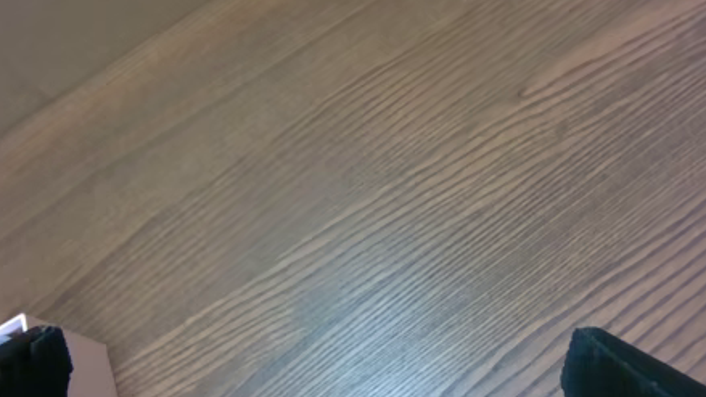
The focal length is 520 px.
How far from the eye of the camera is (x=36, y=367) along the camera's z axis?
3.29 inches

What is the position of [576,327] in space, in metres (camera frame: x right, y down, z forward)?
(0.158, 0.091, 0.392)

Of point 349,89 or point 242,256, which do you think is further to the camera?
point 349,89

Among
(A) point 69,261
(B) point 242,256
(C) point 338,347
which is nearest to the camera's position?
(C) point 338,347

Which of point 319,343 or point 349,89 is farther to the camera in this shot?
point 349,89

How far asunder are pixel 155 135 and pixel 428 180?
30.7 cm

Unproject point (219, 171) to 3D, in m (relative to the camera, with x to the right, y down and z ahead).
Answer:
(-0.137, -0.028, 0.522)

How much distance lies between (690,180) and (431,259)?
8.15 inches

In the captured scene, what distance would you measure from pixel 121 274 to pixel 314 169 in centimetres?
21.1

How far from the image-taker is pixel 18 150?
0.600 m

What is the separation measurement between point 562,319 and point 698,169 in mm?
164

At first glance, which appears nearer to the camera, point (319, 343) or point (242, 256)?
point (319, 343)

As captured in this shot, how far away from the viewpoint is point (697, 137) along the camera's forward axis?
439mm

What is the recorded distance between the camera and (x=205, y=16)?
2.114 feet

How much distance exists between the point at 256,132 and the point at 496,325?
0.967ft

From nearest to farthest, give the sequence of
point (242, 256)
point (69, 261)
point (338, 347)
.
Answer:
point (338, 347) < point (242, 256) < point (69, 261)

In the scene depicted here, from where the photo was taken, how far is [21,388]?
7.9cm

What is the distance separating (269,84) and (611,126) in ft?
1.098

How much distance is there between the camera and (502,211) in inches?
17.45

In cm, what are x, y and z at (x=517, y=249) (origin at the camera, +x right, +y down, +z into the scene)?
(12.8, 4.0, 42.7)

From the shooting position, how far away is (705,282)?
38.9 centimetres

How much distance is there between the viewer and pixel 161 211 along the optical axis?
1.682 feet

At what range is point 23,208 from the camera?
55.4 cm
